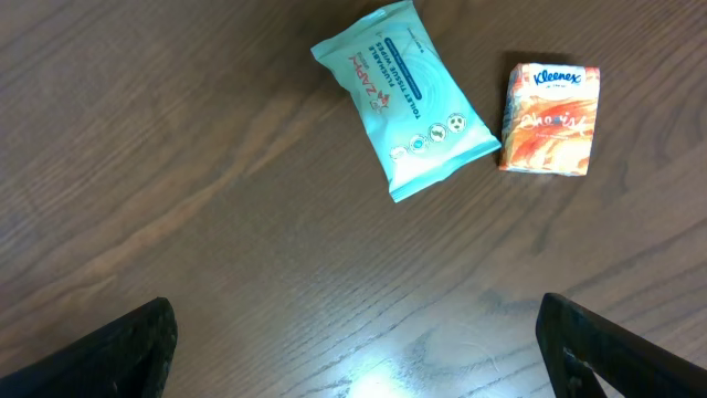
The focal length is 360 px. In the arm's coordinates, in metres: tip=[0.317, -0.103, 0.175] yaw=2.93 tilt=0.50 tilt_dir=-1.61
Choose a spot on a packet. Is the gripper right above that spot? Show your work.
Packet: pixel (554, 90)
Where the gripper would land: (374, 258)
Error right in the picture: about 0.121 m
Error up in the picture: about 0.116 m
Picture right, in the arm's axes = (cos(yaw), sin(yaw)) = (cos(2.93), sin(2.93)) = (-0.978, 0.210)
Picture up, in the arm's axes = (-sin(yaw), cos(yaw)) = (-0.210, -0.978)
Move = error right * picture right + error up * picture up = 0.121 * (-0.978, 0.210) + 0.116 * (-0.210, -0.978) = (-0.143, -0.088) m
Target = tip + move = (0.317, -0.103) + (-0.143, -0.088) = (0.174, -0.191) m
Distance to move = sqrt((-0.143)^2 + (-0.088)^2) = 0.168 m
Lined up (within 0.02 m)? 0.168 >= 0.02, so no
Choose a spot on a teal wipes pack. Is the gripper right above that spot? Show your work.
Teal wipes pack: pixel (428, 133)
Where the gripper would land: (374, 258)
Error right in the picture: about 0.038 m
Error up in the picture: about 0.090 m
Picture right, in the arm's axes = (cos(yaw), sin(yaw)) = (cos(2.93), sin(2.93)) = (-0.978, 0.210)
Picture up, in the arm's axes = (-sin(yaw), cos(yaw)) = (-0.210, -0.978)
Move = error right * picture right + error up * picture up = 0.038 * (-0.978, 0.210) + 0.090 * (-0.210, -0.978) = (-0.056, -0.080) m
Target = tip + move = (0.317, -0.103) + (-0.056, -0.080) = (0.261, -0.183) m
Distance to move = sqrt((-0.056)^2 + (-0.080)^2) = 0.098 m
Lined up (within 0.02 m)? 0.098 >= 0.02, so no
